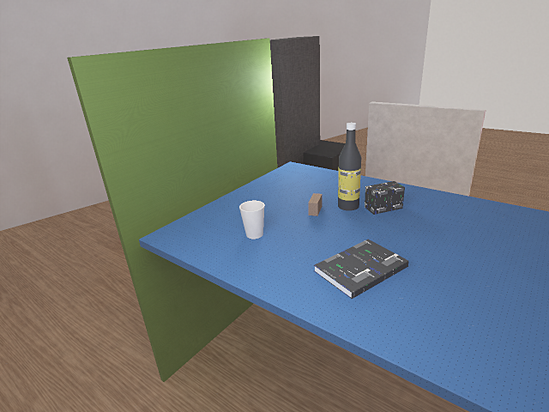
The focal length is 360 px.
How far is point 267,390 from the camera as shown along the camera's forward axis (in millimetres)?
1496

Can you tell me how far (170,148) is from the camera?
1313mm

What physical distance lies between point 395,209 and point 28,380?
174.6cm

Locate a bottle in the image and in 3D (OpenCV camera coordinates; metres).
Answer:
[349, 172], at (0.253, -0.114, 1.215)

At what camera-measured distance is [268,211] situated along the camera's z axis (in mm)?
1311

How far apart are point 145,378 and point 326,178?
118.6cm

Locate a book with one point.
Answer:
(360, 268)

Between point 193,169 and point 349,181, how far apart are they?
611 millimetres

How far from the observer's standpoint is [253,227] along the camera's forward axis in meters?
1.12

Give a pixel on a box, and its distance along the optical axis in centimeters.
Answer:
(384, 197), 122.5 centimeters

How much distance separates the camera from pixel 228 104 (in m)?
1.49

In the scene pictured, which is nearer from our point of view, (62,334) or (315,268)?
(315,268)

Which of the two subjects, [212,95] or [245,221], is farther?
[212,95]

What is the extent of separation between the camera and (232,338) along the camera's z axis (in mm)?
1763

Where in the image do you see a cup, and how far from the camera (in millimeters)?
[253, 218], 1103 millimeters

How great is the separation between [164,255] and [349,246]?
1.867 ft

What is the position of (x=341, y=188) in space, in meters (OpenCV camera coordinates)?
(0.235, -0.061, 1.256)

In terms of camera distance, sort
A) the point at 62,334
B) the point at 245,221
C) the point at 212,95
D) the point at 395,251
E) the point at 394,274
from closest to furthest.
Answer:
the point at 394,274
the point at 395,251
the point at 245,221
the point at 212,95
the point at 62,334

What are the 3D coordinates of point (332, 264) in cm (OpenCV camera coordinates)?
(15.5, 15.7, 96.4)

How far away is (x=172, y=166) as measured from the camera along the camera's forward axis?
4.399ft

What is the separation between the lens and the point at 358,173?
1.23 metres
